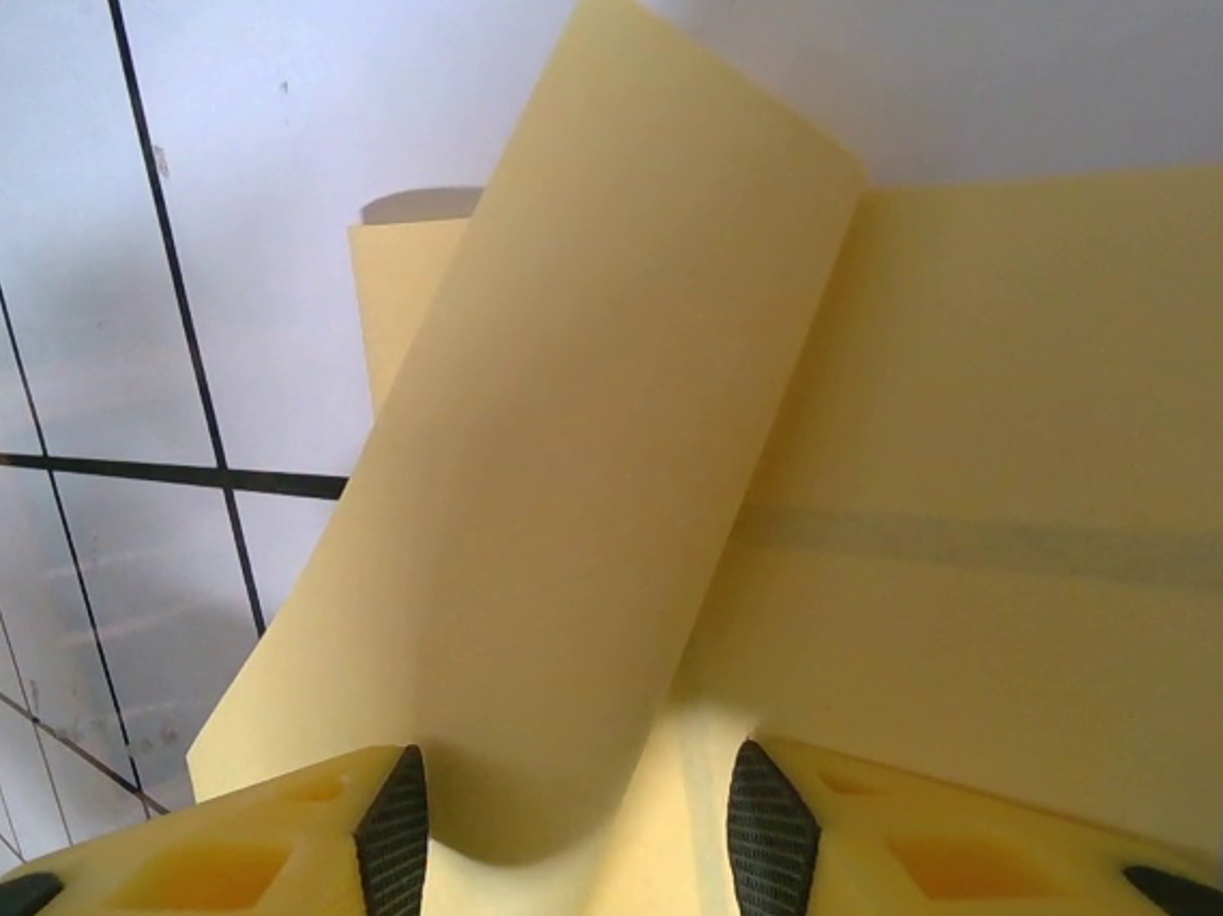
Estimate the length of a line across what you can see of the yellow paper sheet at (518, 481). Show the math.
Real size ≈ 4.1 cm
Endpoints: (382, 410), (708, 580)
Apparent size = sqrt((708 - 382)^2 + (580 - 410)^2) = 368 px
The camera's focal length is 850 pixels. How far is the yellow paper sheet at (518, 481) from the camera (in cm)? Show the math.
Distance = focal length * real size / apparent size = 850 * 4.1 / 368 = 9.5 cm
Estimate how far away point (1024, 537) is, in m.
0.068
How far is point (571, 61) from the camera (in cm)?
8.1
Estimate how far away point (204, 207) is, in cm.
13.7
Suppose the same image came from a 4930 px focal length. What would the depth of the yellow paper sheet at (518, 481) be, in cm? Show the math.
Distance = focal length * real size / apparent size = 4930 * 4.1 / 368 = 54.9 cm
